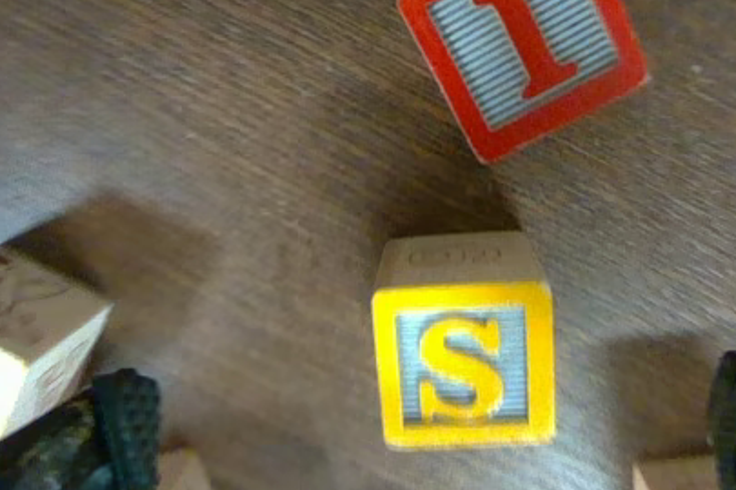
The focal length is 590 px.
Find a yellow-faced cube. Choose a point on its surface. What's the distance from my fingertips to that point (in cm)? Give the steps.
Where the fingertips would meet: at (409, 399), depth ≈ 9.5 cm
Yellow-faced cube: at (460, 293), depth ≈ 10.0 cm
Ahead = object depth - fingertip depth = 10.0 - 9.5 = 0.5 cm
Right of the fingertips ≈ 0.9 cm
Down from the fingertips ≈ -1.6 cm
Total distance = √(ahead² + right² + down²) = √(0.5² + 0.9² + (-1.6)²) = 1.9 cm
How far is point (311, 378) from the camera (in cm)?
13.9
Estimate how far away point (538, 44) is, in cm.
9.2
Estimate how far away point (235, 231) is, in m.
0.132
